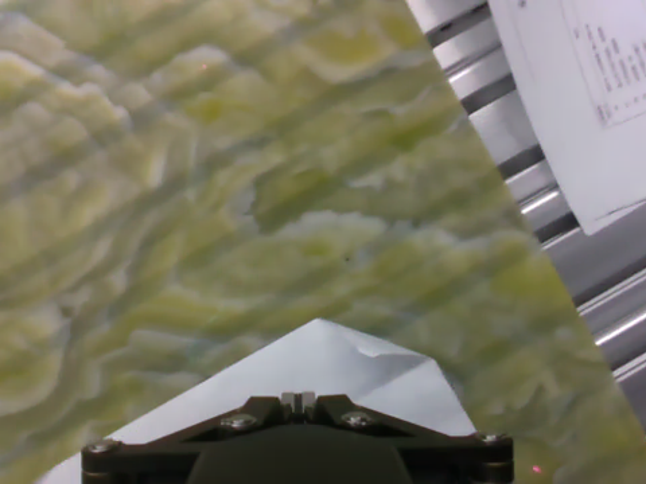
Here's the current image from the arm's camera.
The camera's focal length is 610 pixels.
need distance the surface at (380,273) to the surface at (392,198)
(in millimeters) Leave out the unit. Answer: 40
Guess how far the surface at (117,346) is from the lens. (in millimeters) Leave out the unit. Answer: 312
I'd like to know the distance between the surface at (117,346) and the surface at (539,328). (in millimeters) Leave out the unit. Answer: 218
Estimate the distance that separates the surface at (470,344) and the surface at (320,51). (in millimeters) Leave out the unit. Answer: 170
